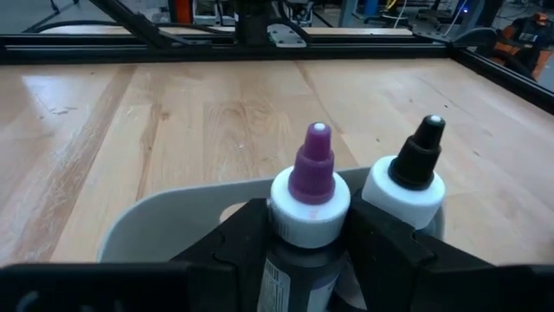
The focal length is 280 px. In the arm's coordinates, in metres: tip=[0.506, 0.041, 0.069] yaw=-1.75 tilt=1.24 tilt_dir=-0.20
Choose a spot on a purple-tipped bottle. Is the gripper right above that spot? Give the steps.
Purple-tipped bottle: at (310, 191)
Going straight down, the gripper lands at: (305, 205)
Gap right in the picture ≈ -0.002 m
Gap up in the picture ≈ -0.012 m, ignoring height (the point only appears above the landing spot because of the viewpoint)
Picture right, in the arm's axes = (cos(yaw), sin(yaw)) = (cos(-1.75), sin(-1.75)) = (-0.178, -0.984)
Picture up, in the arm's axes = (-sin(yaw), cos(yaw)) = (0.984, -0.178)
Move = gap right · picture right + gap up · picture up = -0.002 · (-0.178, -0.984) + (-0.012) · (0.984, -0.178) = (-0.011, 0.004) m
New position = tip + move = (0.506, 0.041) + (-0.011, 0.004) = (0.495, 0.045) m
Distance to move = √((-0.011)² + 0.004²) = 0.012 m
Lined up (within 0.02 m)? 0.012 < 0.02, so yes
